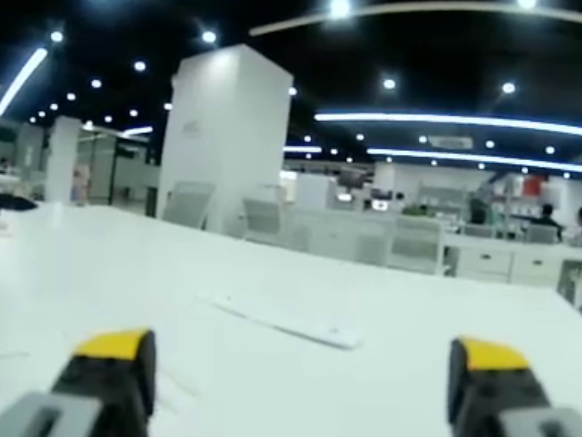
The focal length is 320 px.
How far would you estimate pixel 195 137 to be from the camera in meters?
2.848

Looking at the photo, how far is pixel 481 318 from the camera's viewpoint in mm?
504

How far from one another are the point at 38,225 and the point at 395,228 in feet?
6.239

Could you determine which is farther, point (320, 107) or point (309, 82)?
point (320, 107)

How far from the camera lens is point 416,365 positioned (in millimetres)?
345

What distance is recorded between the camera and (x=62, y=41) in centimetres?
270.9

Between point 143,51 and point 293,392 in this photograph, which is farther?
point 143,51

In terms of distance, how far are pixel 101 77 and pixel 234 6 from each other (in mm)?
2601

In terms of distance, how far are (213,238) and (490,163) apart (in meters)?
4.905

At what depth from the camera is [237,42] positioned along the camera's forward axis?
311.2cm

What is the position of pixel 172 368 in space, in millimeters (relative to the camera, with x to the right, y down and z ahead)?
(-125, 162, 295)

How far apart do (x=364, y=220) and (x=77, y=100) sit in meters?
5.198

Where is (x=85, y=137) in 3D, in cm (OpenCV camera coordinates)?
(-364.2, -132.7, 461.0)

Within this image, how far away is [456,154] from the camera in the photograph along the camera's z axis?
453.4 centimetres

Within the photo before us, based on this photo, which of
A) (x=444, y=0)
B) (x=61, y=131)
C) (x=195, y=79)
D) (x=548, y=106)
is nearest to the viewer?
(x=444, y=0)

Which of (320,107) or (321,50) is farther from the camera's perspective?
(320,107)

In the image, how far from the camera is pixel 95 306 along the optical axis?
0.393 m

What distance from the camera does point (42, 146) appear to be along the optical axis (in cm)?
457.6

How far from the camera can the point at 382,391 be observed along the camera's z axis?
293mm

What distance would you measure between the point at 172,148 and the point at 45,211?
6.776 ft

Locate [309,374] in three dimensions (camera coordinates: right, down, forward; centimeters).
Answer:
(2.0, 17.5, 32.5)

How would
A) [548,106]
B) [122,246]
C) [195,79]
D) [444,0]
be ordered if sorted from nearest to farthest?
[122,246] < [444,0] < [195,79] < [548,106]

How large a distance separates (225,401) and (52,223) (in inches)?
38.05
